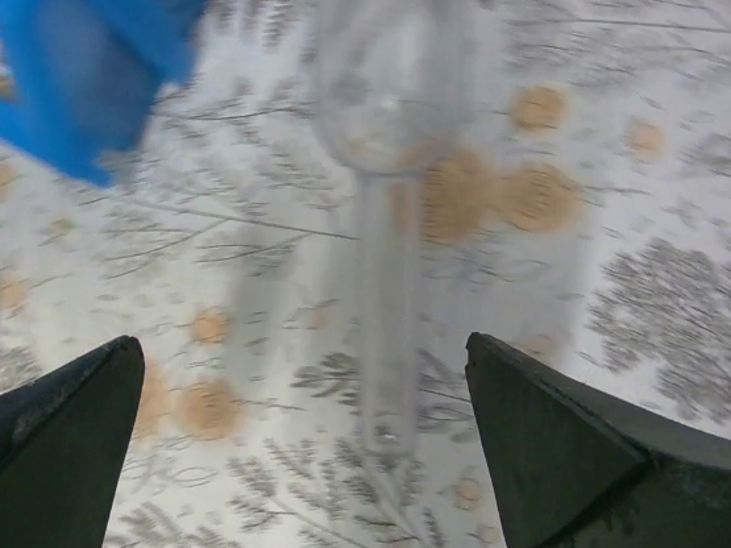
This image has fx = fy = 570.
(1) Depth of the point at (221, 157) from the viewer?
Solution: 261 mm.
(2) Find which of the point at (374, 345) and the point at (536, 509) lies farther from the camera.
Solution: The point at (374, 345).
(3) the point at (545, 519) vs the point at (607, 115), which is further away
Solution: The point at (607, 115).
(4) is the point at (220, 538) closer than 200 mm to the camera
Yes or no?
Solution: No.
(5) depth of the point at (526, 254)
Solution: 252 mm.
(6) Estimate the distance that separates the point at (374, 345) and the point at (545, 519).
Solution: 153 mm.
